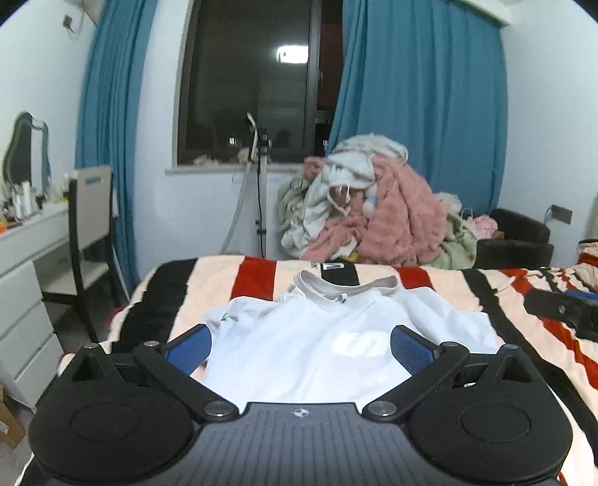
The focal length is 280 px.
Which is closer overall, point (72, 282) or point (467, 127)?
point (72, 282)

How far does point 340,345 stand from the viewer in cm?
44.6

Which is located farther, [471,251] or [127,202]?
[127,202]

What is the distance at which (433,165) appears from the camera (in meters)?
1.639

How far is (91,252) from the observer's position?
1.421 meters

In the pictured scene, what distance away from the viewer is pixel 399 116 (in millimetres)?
1532

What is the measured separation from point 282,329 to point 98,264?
1.341m

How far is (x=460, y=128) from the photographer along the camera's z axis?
156.4 centimetres

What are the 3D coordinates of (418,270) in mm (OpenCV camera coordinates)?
(319, 29, 716)

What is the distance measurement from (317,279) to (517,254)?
1212 mm

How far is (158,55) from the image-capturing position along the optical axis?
1303 mm

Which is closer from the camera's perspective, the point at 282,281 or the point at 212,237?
the point at 282,281

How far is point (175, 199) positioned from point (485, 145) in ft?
7.390

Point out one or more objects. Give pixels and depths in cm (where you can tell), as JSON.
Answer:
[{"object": "bed", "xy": [467, 292], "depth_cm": 63.1}, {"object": "white T-shirt", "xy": [318, 337], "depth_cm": 46.5}, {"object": "dark window", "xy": [247, 82]}]

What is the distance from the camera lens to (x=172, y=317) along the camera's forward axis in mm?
453

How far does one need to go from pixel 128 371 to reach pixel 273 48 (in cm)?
202.1

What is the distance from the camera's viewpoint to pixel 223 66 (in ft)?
4.852

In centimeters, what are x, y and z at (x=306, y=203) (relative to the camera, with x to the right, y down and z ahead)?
(1.9, -27.2, 133.8)
